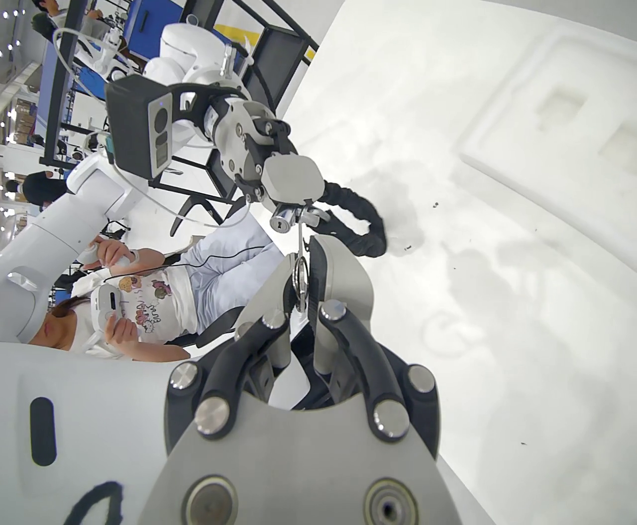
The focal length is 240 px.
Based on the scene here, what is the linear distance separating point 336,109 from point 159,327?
0.856 metres

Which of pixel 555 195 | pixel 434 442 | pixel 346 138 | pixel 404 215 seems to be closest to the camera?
pixel 434 442

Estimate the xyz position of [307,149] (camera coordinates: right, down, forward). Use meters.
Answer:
(-0.008, -0.254, 0.574)

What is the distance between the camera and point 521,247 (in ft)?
1.024

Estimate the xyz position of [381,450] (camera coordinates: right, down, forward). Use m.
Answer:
(0.017, 0.046, 0.053)

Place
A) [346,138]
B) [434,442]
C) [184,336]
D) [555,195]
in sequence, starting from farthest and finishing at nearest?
[184,336] > [346,138] > [555,195] > [434,442]

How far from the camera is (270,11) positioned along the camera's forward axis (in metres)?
1.587

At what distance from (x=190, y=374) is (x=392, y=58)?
59.1 cm

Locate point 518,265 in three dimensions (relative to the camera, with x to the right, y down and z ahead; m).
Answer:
(0.292, 0.017, 0.313)

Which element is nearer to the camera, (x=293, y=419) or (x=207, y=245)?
(x=293, y=419)

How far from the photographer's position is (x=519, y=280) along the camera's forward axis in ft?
1.022

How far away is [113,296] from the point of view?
2.409 ft

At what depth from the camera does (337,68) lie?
52.2 cm

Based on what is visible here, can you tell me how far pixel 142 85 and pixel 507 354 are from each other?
0.497 m

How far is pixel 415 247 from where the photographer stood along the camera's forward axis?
40.6 cm

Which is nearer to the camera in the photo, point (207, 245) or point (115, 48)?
point (207, 245)

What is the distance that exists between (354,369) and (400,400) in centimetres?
1.5

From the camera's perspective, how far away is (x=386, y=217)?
44.2cm

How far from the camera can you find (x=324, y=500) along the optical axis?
1.78 inches

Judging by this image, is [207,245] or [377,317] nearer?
[377,317]

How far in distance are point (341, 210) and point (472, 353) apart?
34.2cm

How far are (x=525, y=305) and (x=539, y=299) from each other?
0.018 metres

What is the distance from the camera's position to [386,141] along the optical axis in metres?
0.446
